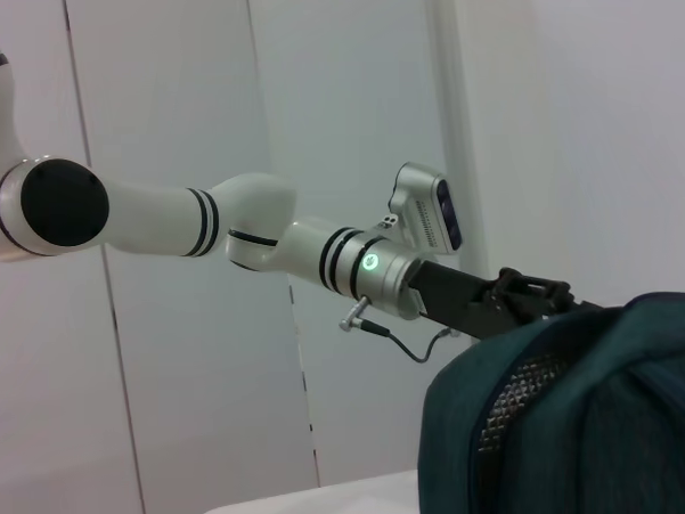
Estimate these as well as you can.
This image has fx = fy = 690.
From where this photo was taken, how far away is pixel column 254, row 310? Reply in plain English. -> The photo places pixel column 254, row 310 at a depth of 1.55 metres.
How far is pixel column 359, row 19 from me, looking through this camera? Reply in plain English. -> The camera is separated from pixel column 359, row 19 by 1.42 metres.
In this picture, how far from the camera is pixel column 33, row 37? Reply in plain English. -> Measured from the camera, pixel column 33, row 37 is 1.49 metres away.
